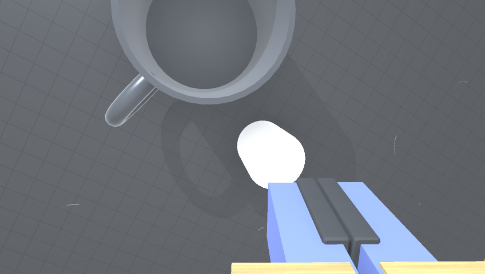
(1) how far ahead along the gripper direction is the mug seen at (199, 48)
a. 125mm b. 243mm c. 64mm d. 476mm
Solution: a
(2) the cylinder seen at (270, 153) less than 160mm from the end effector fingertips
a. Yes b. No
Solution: a
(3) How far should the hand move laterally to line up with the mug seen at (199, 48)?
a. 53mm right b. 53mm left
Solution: b
